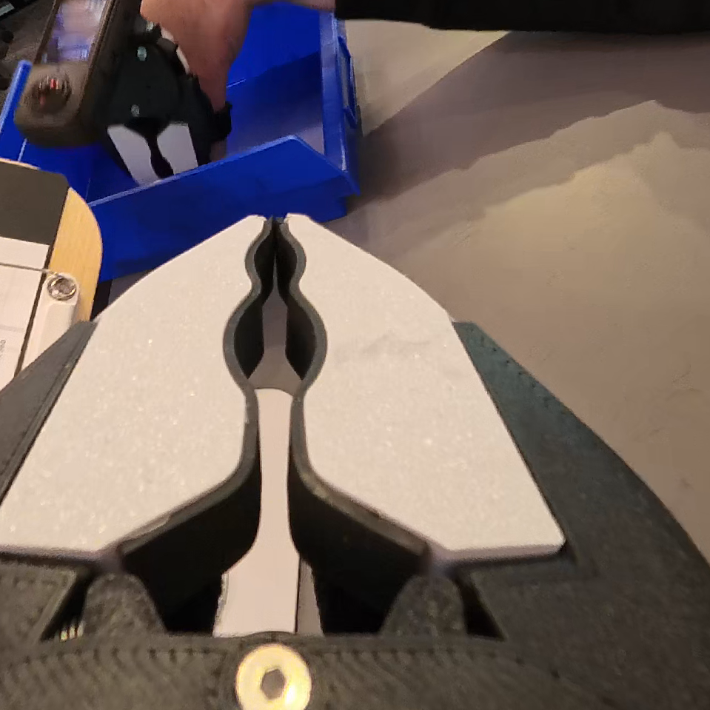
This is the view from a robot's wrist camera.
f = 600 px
Q: What's the depth of pixel (x=663, y=38) in this frame? Report lengths in metres.
A: Approx. 0.389 meters.
Q: I'd like the distance from the camera to pixel (x=353, y=152). Report lengths in metres.
A: Approx. 0.402 meters.
Q: Which of pixel (x=72, y=58) and pixel (x=464, y=141) is the camera farther from?
A: Pixel (x=464, y=141).
